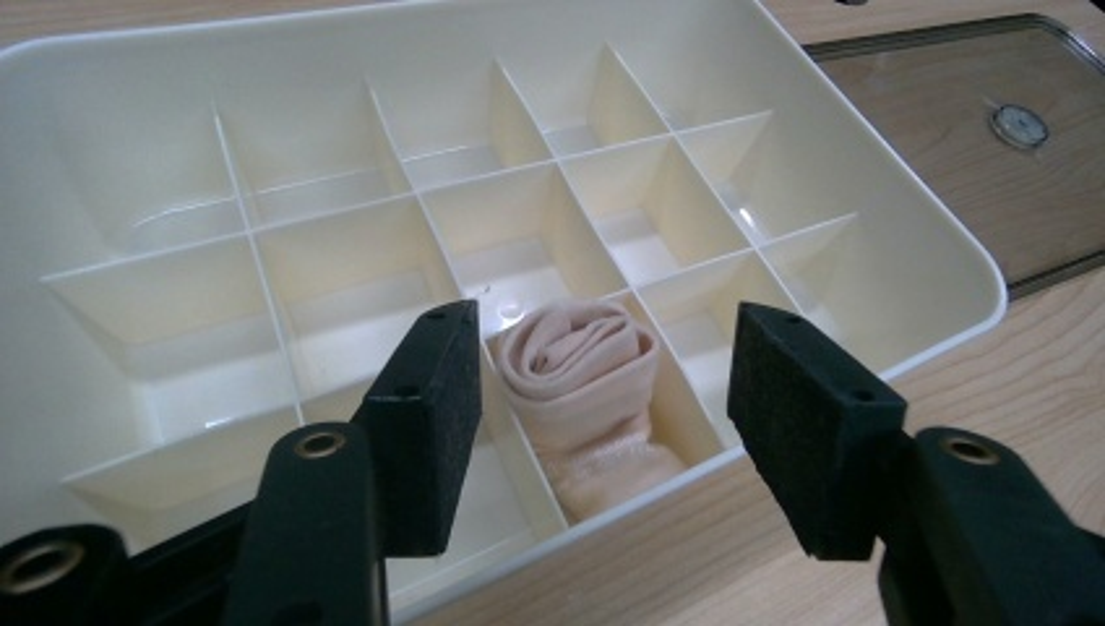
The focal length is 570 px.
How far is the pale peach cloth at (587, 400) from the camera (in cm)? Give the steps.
True span ≈ 4.4 cm
Endpoints: (527, 431), (656, 367)
Span in the image = √((656 − 527)² + (431 − 367)²) = 144 px
Distance = focal length × true span ÷ span in the image = 570 × 4.4 ÷ 144 = 17.4 cm
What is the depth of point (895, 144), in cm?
34.5
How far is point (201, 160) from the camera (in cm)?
22.5
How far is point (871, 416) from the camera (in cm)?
6.9
